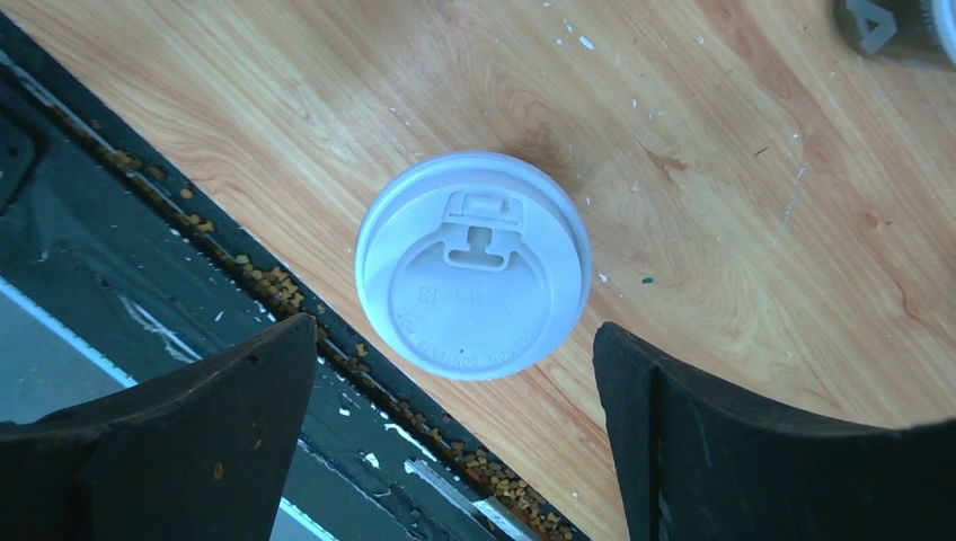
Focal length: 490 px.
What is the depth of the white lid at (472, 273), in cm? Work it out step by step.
Physical size ≈ 8.5 cm
Edge pixels: (472, 152), (472, 379)
Apparent size = 379 - 152 = 227 px
Distance from the camera = focal length * physical size / apparent size = 490 * 8.5 / 227 = 18.3 cm
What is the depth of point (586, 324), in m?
0.29
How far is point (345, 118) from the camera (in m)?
0.26
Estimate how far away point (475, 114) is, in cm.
25.6
